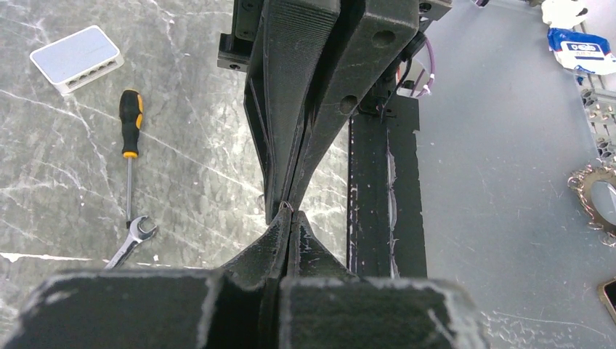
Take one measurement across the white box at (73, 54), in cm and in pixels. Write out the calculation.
Actual span ≈ 7.5 cm
Opposite edges: (65, 37), (88, 82)
Apparent span = √((88 − 65)² + (82 − 37)²) = 51 px
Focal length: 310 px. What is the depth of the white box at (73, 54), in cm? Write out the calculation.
Depth = focal length × actual span ÷ apparent span = 310 × 7.5 ÷ 51 = 45.6 cm
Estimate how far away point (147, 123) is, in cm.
46.4
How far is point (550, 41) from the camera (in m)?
0.69
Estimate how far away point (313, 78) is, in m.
0.13
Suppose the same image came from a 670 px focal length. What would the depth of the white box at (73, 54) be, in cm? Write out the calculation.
Depth = focal length × actual span ÷ apparent span = 670 × 7.5 ÷ 51 = 98.5 cm
